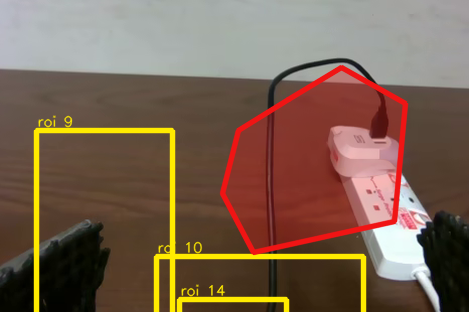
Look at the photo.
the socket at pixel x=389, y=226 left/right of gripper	right
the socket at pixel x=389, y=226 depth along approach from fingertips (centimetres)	15
